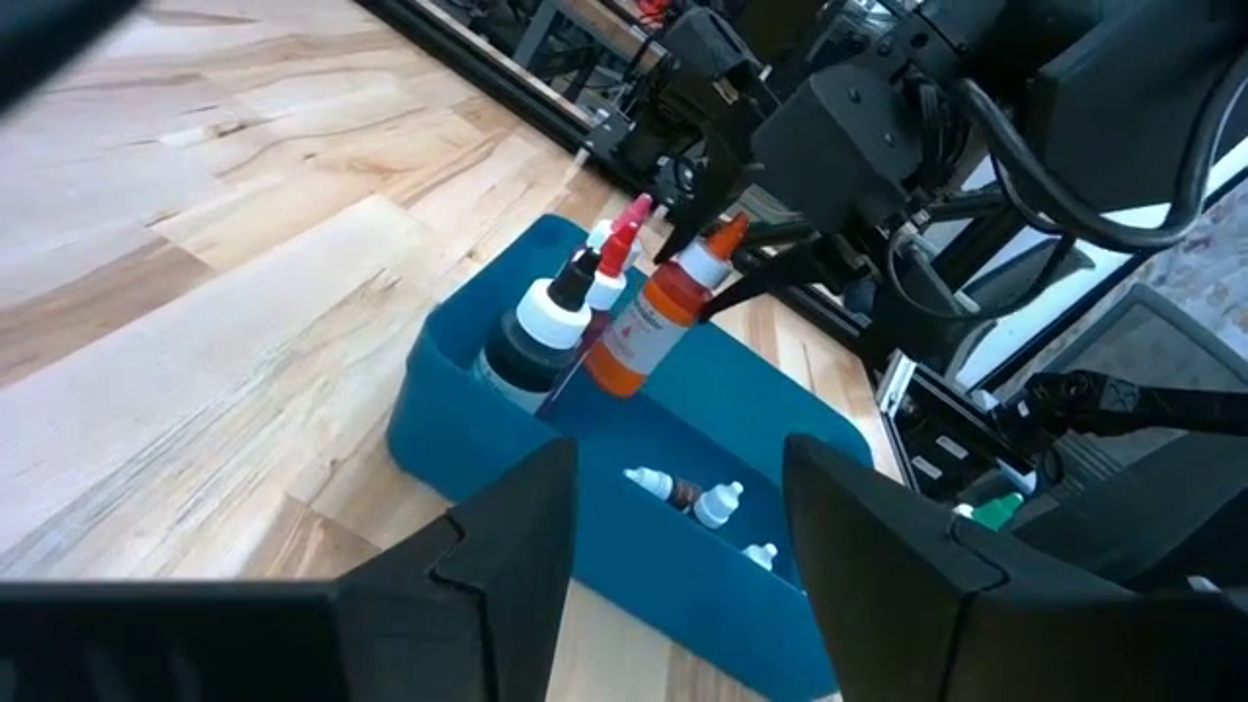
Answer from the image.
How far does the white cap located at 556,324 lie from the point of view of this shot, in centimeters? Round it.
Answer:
The white cap located at 556,324 lies at roughly 25 cm from the camera.
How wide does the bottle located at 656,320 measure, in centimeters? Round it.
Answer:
For the bottle located at 656,320, the width is 3 cm.
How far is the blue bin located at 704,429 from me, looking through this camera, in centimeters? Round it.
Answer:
The camera is separated from the blue bin located at 704,429 by 44 cm.
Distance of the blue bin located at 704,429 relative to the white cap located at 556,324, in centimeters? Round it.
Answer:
The straight-line distance between the white cap located at 556,324 and the blue bin located at 704,429 is 22 cm.
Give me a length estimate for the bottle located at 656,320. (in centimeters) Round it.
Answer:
The estimated length of the bottle located at 656,320 is 12 cm.
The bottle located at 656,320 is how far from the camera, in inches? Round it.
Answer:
The bottle located at 656,320 lies at roughly 13 in from the camera.
